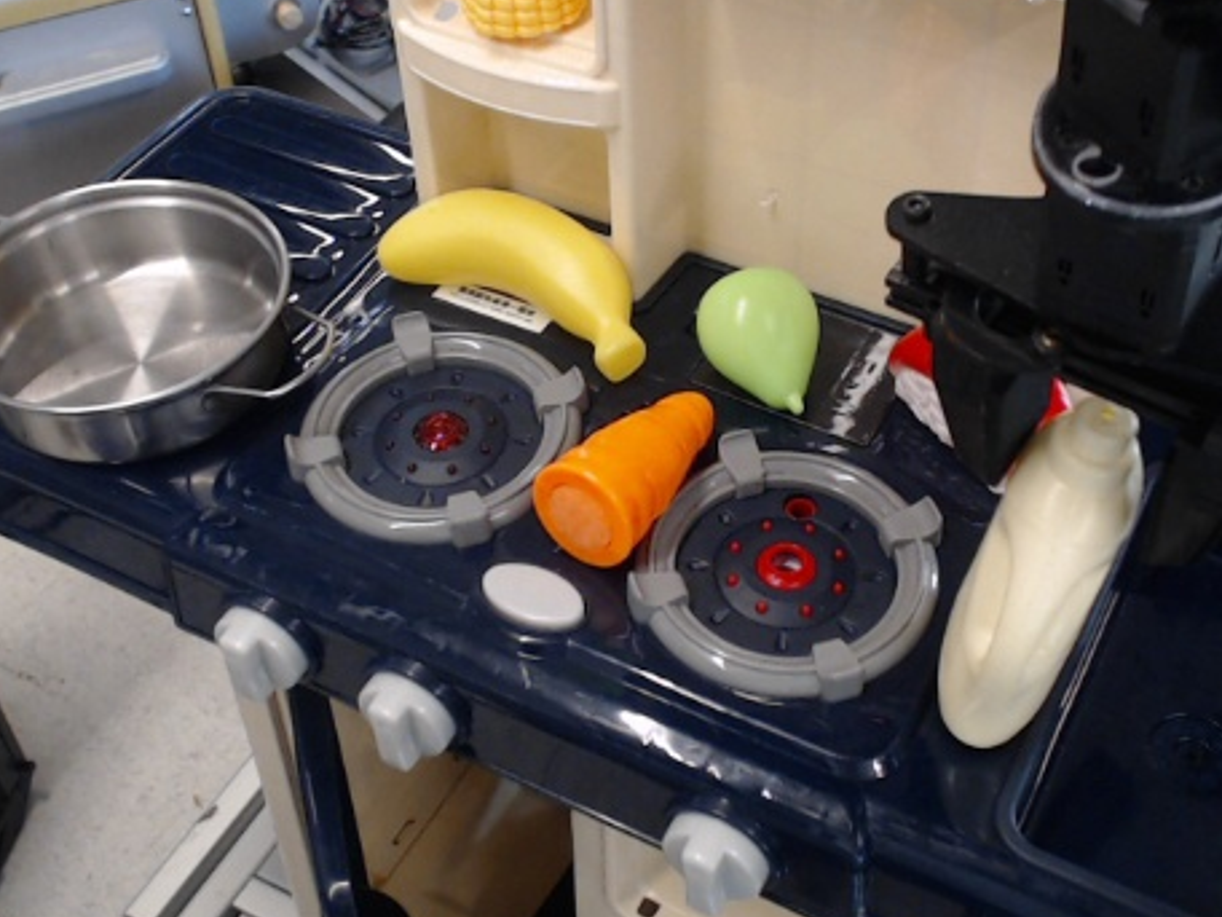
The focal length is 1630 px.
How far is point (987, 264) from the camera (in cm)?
32.0
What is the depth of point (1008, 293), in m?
0.32
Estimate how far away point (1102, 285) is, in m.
0.30
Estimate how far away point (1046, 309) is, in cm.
31.1
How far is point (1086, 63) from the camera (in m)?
0.26
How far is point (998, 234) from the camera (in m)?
0.32
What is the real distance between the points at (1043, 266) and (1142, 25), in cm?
6.5
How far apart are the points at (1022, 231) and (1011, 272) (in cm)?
1.1
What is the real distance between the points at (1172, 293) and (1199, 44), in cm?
5.9
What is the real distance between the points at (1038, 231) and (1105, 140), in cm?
5.3
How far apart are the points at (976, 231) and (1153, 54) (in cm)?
8.1
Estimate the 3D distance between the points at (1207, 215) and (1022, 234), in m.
0.06
